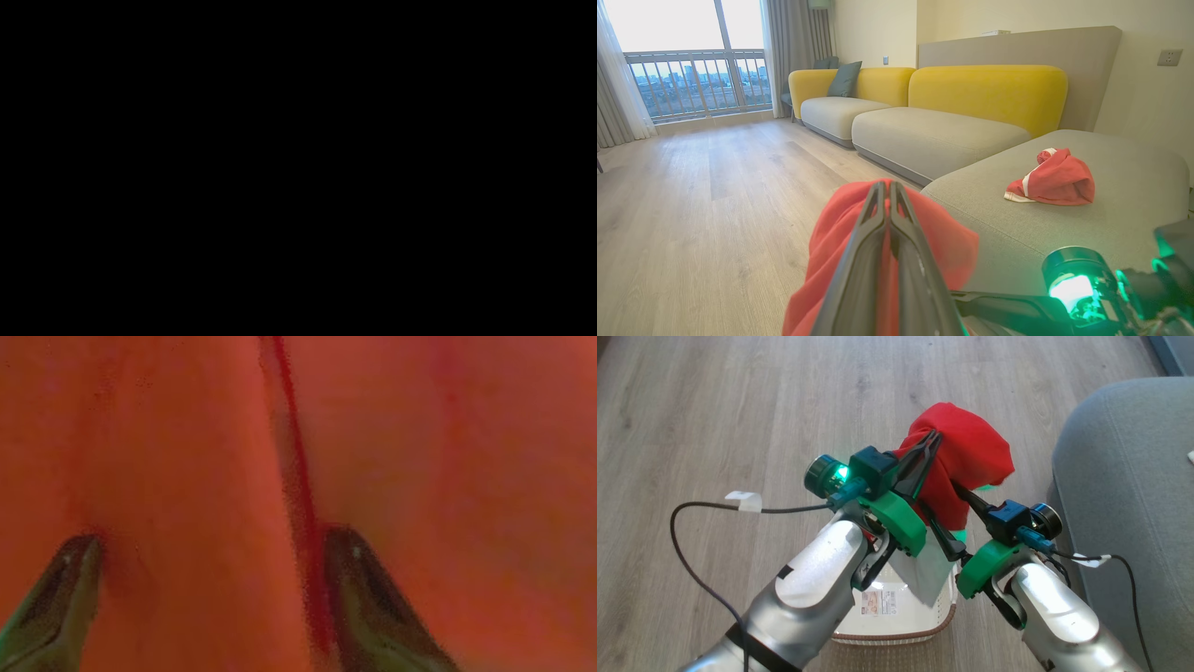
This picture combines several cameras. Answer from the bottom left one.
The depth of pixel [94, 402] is 11.3 centimetres.
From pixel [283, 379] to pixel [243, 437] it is 1.6 centimetres.
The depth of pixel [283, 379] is 10.9 centimetres.
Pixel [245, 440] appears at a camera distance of 10.2 centimetres.
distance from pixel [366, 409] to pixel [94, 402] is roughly 5.4 centimetres
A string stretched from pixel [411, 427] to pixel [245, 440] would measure 3.1 centimetres.
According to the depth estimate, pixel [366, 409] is 10.9 centimetres from the camera.
